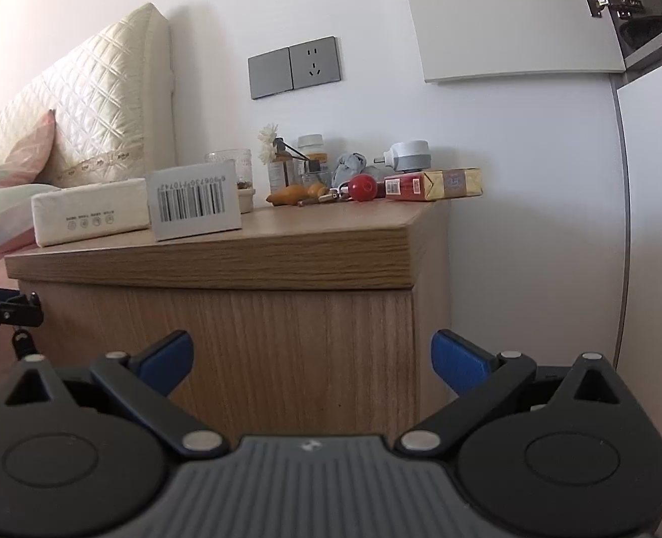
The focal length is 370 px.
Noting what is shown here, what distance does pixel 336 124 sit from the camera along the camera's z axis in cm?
59.2

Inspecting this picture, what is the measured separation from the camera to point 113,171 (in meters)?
0.595

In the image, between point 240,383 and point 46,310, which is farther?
point 46,310

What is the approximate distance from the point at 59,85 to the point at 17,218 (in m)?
0.462

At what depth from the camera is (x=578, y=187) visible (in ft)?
1.600

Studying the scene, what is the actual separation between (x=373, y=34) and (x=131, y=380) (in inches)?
24.74

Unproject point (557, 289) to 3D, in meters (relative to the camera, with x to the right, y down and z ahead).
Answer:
(0.376, 0.040, 0.537)

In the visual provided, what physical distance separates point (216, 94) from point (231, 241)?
60.5 cm

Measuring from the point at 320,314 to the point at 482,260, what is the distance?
47.5cm

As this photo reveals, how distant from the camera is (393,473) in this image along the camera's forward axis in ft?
0.166

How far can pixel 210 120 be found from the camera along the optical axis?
2.172 feet

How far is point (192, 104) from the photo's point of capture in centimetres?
66.6

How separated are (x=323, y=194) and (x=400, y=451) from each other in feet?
1.346

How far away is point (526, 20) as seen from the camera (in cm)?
42.5

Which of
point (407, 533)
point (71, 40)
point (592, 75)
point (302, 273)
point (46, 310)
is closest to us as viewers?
point (407, 533)

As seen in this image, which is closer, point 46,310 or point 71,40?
point 46,310

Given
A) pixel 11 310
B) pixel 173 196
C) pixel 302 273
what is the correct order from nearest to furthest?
pixel 302 273 < pixel 173 196 < pixel 11 310

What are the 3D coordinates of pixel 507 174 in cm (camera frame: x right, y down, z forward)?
(27.8, -14.3, 52.4)

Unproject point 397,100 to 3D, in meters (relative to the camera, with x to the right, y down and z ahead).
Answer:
(0.109, -0.268, 0.550)

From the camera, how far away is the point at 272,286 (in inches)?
6.55

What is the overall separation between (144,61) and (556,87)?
747mm

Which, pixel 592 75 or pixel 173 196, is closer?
pixel 173 196

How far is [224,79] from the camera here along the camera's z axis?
24.92 inches
